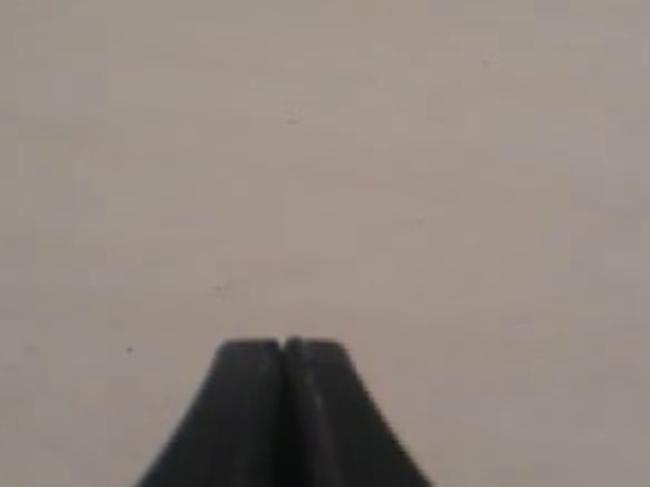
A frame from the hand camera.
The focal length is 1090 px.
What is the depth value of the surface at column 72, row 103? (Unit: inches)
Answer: Roughly 17.8 inches
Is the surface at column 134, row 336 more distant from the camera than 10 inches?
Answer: Yes
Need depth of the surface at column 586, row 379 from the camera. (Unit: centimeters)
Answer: Roughly 38.1 centimeters
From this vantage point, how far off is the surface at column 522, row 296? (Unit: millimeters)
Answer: Roughly 407 millimeters
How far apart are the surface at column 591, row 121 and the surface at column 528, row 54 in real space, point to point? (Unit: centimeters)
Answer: Roughly 5.8 centimeters
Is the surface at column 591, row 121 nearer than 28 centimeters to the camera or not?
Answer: No
